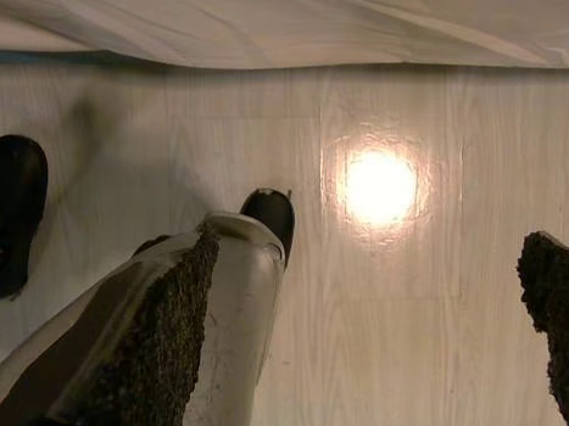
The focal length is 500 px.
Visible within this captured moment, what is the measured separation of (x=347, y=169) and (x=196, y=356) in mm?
550

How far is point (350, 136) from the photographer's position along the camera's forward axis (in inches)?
24.64

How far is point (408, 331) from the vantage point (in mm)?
660

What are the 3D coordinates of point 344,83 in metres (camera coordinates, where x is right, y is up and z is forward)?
(0.076, 0.164, 0.615)

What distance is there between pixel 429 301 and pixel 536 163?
23.7 cm

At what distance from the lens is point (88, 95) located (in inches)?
24.37

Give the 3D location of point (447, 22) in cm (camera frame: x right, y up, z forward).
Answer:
(11.3, 13.2, 33.1)

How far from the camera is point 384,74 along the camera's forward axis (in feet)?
2.015

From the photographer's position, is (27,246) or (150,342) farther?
(27,246)

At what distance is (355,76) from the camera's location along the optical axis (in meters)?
0.614

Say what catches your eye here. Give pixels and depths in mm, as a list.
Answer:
- floor (419, 331): 660 mm

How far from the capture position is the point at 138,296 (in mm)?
78

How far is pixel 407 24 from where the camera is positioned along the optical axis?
1.100ft

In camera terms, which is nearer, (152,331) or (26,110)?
(152,331)

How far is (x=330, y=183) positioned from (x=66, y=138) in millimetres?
335

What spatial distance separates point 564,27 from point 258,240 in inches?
10.62

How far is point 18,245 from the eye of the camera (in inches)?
23.90

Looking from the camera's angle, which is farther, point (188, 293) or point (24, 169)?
point (24, 169)
